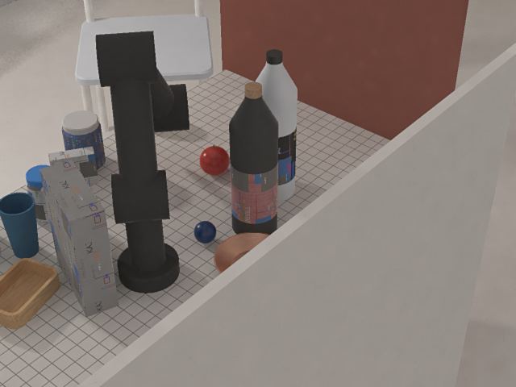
Question: the ball near (205,231) or the box near (80,237) nearer to camera
Answer: box

Question: Does the camera see the jar near (84,134) from a shorter distance than the point at (54,219)?
Answer: no

Question: What's the z-distance of the point at (232,189) from the camera (metres)? Round it.
Answer: 1.6

Question: Of the two, the point at (480,222) and the point at (140,54), which one is farther back?
Answer: point at (480,222)

Question: From where the camera stands, is the point at (259,211) or the point at (72,86) closer?
Answer: point at (259,211)

Question: I'd like the distance from the camera to the bottle near (254,164). I need it in metres. Round it.
Answer: 1.5

